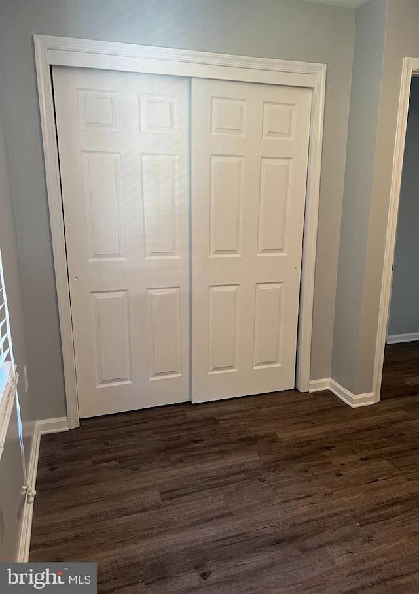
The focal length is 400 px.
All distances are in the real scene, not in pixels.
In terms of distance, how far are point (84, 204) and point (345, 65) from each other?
179 centimetres

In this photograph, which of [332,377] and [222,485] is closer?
[222,485]

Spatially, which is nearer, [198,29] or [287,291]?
[198,29]

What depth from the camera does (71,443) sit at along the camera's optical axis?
2268 millimetres

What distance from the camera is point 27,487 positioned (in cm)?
165

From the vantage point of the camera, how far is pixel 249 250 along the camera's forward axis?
8.51ft

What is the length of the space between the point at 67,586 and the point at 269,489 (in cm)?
96

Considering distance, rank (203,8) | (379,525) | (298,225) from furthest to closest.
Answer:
(298,225), (203,8), (379,525)

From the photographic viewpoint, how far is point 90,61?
6.79ft

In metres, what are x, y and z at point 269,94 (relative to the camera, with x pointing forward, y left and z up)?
(2.41, -0.36, 1.21)

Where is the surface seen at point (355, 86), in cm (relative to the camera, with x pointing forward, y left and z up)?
(246, -89, 129)

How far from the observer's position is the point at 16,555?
140 centimetres

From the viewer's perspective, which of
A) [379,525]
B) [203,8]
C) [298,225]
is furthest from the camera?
[298,225]

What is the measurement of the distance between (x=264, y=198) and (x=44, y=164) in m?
1.29

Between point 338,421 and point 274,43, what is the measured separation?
7.49 ft

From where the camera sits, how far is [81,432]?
2379 mm

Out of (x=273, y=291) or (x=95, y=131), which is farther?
(x=273, y=291)

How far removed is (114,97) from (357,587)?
97.6 inches

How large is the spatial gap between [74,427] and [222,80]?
87.0 inches

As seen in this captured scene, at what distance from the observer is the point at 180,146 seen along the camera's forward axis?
2354 mm

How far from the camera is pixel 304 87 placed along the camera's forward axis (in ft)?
8.00

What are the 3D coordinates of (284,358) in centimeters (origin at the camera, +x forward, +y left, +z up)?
(284, -53, -43)

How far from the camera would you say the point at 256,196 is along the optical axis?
253 cm
